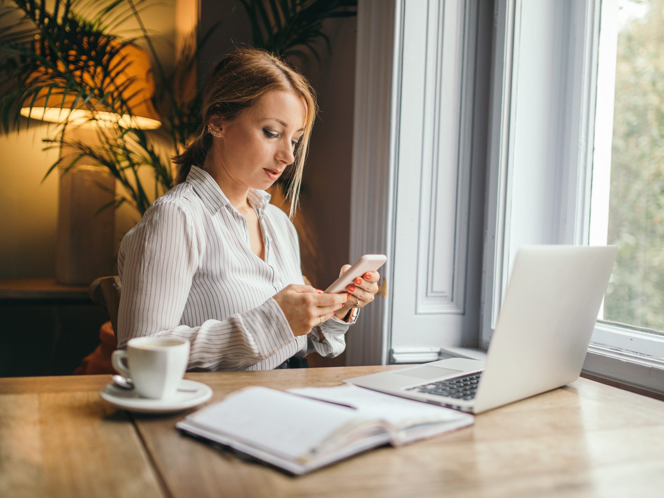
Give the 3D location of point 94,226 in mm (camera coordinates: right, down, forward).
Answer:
(-1104, -103, 2705)

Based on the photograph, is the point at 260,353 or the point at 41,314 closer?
the point at 260,353

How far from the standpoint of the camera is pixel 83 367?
244 centimetres

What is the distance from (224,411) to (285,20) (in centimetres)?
180

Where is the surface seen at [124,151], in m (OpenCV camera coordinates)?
(-0.84, -0.40, 2.36)

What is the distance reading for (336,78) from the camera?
223 centimetres

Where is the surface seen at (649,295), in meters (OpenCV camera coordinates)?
(0.75, 0.11, 1.35)

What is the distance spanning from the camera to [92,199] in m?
2.68

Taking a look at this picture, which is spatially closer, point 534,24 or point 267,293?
point 267,293

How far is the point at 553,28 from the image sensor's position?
1614 millimetres

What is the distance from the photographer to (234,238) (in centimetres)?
131

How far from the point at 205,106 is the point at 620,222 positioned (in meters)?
1.08

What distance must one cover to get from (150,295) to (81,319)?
7.07ft

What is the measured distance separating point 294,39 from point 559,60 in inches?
39.9

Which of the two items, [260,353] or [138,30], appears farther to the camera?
[138,30]

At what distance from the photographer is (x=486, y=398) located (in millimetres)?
797

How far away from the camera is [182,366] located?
0.77m

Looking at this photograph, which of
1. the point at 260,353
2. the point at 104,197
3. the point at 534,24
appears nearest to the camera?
the point at 260,353

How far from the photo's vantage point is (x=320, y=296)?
1.08 meters

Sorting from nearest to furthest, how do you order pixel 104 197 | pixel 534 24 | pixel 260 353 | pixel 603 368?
pixel 260 353
pixel 603 368
pixel 534 24
pixel 104 197

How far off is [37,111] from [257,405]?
2306mm

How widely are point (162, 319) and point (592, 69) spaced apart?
49.7 inches

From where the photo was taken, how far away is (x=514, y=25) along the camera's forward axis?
1.60m
